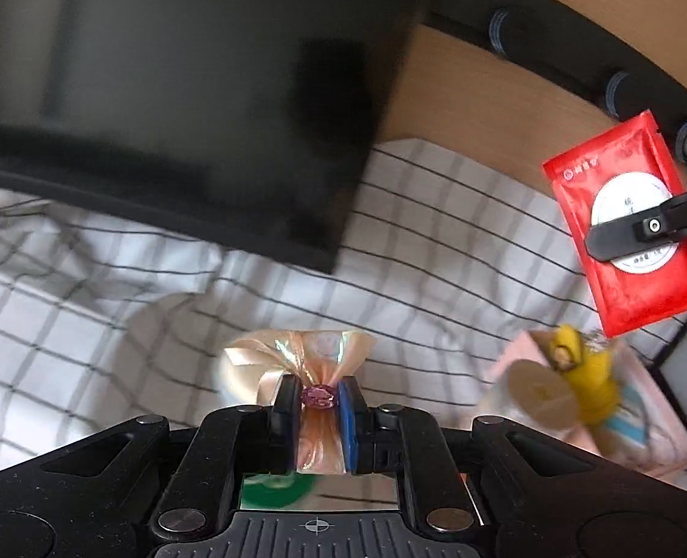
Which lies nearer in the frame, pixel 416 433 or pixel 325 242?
pixel 416 433

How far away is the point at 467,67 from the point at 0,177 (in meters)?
0.46

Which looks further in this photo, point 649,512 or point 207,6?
point 207,6

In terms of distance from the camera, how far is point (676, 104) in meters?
0.39

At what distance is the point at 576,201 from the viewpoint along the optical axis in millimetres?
233

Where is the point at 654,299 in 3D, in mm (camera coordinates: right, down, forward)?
(174, 11, 210)

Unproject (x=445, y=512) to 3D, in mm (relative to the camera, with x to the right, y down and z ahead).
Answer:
(16, 36, 63)

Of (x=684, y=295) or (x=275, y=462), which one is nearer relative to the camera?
(x=275, y=462)

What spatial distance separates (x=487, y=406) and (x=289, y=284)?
22.3 cm

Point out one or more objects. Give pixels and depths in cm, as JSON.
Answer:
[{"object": "pink box", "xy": [655, 423], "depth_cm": 42.3}, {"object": "large black screen", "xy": [101, 59], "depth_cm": 27.8}, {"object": "checked cloth", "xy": [10, 303], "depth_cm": 26.9}]

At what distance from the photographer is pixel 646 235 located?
198 millimetres

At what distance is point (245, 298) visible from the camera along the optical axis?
0.42 m

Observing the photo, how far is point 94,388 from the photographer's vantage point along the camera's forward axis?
26.3cm

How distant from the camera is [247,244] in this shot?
365mm

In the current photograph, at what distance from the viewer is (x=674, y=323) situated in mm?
533

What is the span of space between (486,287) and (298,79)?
32.4 centimetres

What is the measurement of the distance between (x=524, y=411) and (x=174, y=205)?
1.022 ft

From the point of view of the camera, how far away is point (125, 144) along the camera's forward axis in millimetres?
314
